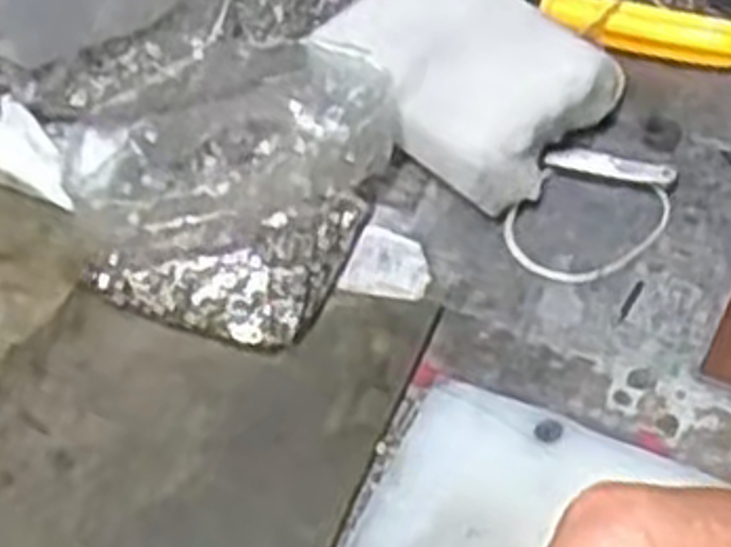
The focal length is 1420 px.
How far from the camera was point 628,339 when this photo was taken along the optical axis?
0.401 metres

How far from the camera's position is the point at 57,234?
43.7 cm

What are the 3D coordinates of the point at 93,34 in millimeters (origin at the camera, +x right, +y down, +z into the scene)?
(-80, -72, 463)

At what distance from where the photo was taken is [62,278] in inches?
16.86

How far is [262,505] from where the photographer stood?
1.251ft

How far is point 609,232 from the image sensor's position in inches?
16.87

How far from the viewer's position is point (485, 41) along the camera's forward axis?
450mm

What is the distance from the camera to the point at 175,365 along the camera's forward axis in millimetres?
408

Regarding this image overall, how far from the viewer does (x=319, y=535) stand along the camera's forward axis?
37.5 centimetres

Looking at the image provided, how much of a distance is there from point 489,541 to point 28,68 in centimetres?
21.0

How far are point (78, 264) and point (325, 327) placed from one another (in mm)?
74

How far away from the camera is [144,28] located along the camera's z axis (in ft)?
1.538

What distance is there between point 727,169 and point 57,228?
0.201m

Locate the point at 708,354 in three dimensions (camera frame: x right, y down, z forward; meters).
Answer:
(0.097, 0.023, 0.395)

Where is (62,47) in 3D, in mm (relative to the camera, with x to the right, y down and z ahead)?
(-89, -68, 460)

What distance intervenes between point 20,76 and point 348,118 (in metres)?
0.107

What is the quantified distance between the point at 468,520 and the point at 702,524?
0.124 m

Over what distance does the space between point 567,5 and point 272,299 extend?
0.145 meters
